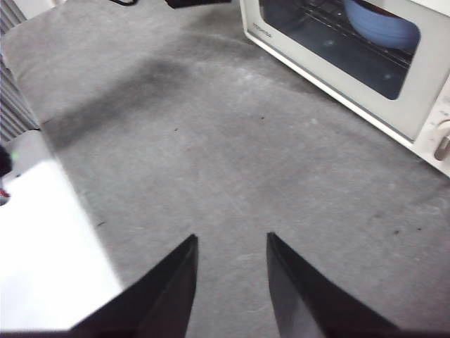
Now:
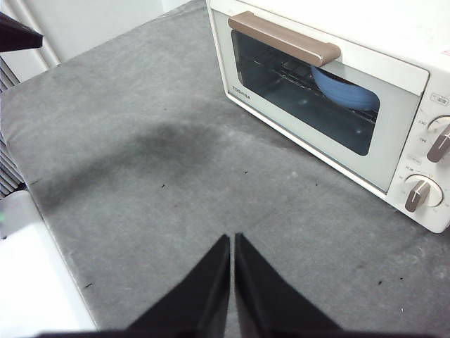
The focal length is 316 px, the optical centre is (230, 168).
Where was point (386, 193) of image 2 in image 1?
[413, 141]
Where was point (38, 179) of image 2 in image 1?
[49, 118]
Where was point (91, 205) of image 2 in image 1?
[103, 147]
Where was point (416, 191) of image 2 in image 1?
[449, 138]
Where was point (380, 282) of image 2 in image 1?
[396, 232]
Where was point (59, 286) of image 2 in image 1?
[73, 223]
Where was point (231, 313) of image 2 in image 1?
[242, 255]
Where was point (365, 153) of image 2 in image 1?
[395, 97]
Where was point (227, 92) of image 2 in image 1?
[246, 31]
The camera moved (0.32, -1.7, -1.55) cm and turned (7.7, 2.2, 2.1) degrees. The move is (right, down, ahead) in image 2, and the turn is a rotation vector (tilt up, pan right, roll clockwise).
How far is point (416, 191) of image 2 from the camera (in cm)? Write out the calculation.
In image 1: (449, 138)
Lens distortion: small
Corrected for the turn = (449, 138) rotated by (-7.7, -2.2, -2.1) degrees = (430, 173)
Shift in y = 173 - 191 = -18 px
Pixels from centre = 173 - 168 = 5 px
Depth = (focal length * move down - pixels from centre * move ahead) / shift = (316 * (-1.7) - 5 * (-1.55)) / (-18) = (-537.2 - (-7.75)) / (-18) = -529.45 / (-18) = 29.4 cm
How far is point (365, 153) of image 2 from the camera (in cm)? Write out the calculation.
In image 1: (395, 97)
Lens distortion: small
Corrected for the turn = (395, 97) rotated by (-7.7, -2.2, -2.1) degrees = (375, 136)
Shift in y = 136 - 153 = -17 px
Pixels from centre = 136 - 168 = -32 px
Depth = (focal length * move down - pixels from centre * move ahead) / shift = (316 * (-1.7) - (-32) * (-1.55)) / (-17) = (-537.2 - 49.6) / (-17) = -586.8 / (-17) = 34.5 cm
